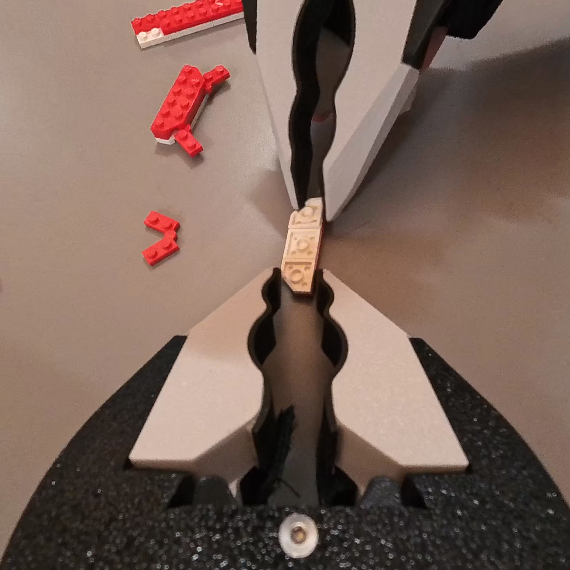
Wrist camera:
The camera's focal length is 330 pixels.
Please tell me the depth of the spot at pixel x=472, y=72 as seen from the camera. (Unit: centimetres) I'd say 20.0 cm.
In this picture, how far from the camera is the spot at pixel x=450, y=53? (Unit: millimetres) Close to 207 mm.
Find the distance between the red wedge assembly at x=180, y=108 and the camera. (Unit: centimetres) That's 19.0 cm.
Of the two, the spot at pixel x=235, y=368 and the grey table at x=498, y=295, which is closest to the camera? That would be the spot at pixel x=235, y=368.
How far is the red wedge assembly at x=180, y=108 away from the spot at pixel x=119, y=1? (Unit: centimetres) I get 12.0 cm.
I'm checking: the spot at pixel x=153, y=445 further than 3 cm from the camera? Yes.
